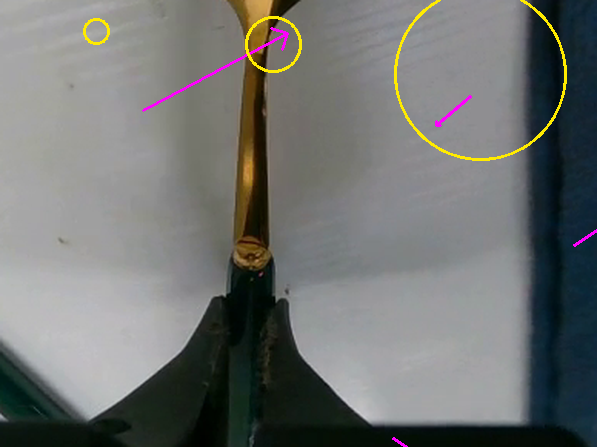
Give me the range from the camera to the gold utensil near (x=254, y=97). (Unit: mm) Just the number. 110
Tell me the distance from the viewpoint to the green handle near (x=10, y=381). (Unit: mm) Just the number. 173
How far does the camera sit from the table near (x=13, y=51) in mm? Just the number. 111
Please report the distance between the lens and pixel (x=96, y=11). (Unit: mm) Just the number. 107
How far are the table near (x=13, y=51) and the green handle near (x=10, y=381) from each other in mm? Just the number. 106
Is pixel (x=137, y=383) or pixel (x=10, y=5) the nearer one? pixel (x=10, y=5)
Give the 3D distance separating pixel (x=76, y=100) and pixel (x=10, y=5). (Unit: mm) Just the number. 21
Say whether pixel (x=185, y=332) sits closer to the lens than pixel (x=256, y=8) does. no
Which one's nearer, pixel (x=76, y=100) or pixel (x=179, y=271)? pixel (x=76, y=100)
